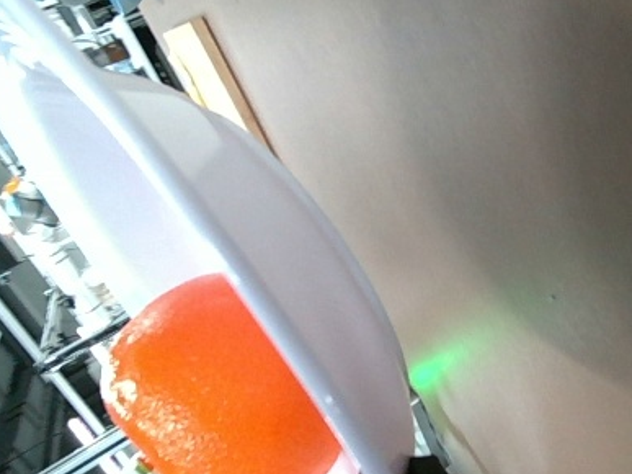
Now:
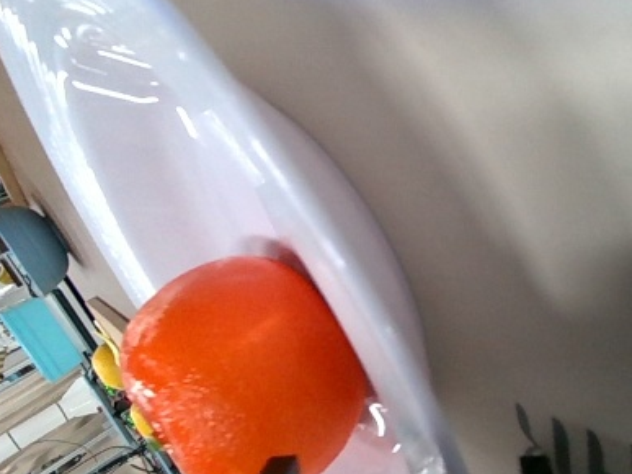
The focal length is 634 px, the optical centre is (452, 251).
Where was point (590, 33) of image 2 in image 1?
out of view
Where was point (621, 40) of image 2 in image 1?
out of view
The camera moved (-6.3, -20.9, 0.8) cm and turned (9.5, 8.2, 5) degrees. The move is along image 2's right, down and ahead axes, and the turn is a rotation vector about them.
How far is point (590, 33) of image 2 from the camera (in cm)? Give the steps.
Same point in image 1: out of view, so can't triangulate
Depth by eye ≈ 8.3 cm
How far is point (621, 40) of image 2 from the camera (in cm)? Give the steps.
Same point in image 1: out of view, so can't triangulate
Depth by eye ≈ 8.0 cm
